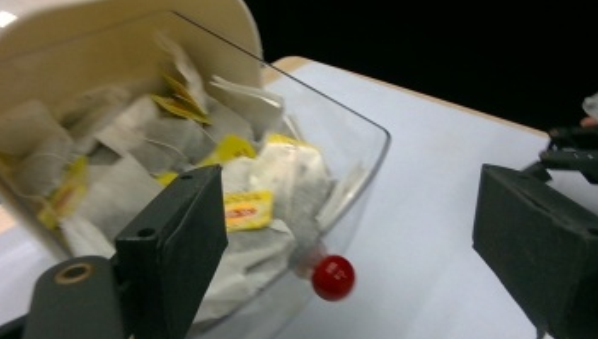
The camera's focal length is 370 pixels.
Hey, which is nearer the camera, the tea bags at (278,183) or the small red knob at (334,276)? small red knob
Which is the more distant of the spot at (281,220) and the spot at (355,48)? spot at (355,48)
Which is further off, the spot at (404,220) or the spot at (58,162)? spot at (404,220)
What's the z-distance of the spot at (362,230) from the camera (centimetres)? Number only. 31.1
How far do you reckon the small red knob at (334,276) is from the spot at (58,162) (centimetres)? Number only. 13.8
